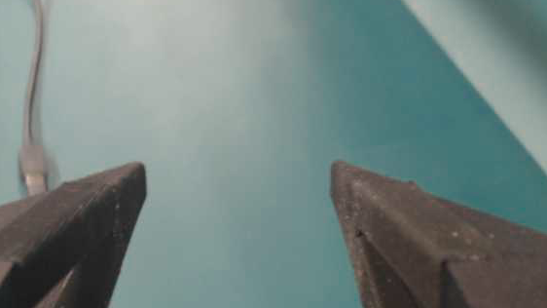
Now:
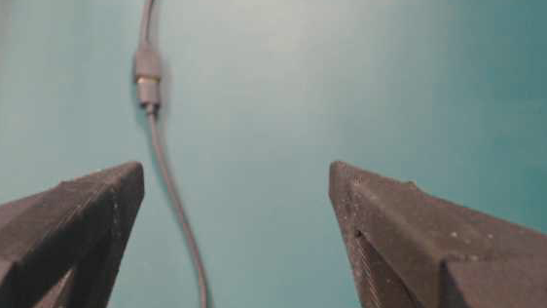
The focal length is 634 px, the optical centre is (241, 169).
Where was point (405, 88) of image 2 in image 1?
[277, 150]
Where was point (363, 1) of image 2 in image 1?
[232, 72]
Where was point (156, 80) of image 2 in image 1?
[43, 176]
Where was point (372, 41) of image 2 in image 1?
[243, 109]
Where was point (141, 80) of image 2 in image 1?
[28, 177]
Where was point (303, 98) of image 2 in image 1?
[185, 174]
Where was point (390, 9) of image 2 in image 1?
[257, 76]
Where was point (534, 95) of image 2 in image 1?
[391, 140]
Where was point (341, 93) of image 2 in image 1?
[220, 163]
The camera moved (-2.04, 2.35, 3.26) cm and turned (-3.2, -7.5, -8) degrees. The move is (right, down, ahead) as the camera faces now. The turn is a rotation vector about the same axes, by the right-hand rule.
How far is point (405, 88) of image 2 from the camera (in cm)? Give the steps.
Match in image 1: (277, 150)
Lens distortion: small
With the camera's turn undone = (277, 150) rotated by (3.2, 7.5, 8) degrees = (366, 125)
Parallax in x = 366 - 405 = -39 px
Pixels from centre = 366 - 241 = 125 px
Depth = (focal length * move right - pixels from centre * move ahead) / parallax = (634 * (-2.04) - 125 * 3.26) / (-39) = (-1293.36 - 407.5) / (-39) = -1700.86 / (-39) = 43.6 cm
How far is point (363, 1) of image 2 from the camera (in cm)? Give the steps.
Match in image 1: (232, 72)
Lens distortion: small
With the camera's turn undone = (232, 72) rotated by (3.2, 7.5, 8) degrees = (332, 40)
Parallax in y = 40 - 1 = 39 px
Pixels from centre = 40 - 169 = -129 px
Depth = (focal length * move down - pixels from centre * move ahead) / parallax = (634 * 2.35 - (-129) * 3.26) / 39 = (1489.9 - (-420.54)) / 39 = 1910.44 / 39 = 49.0 cm
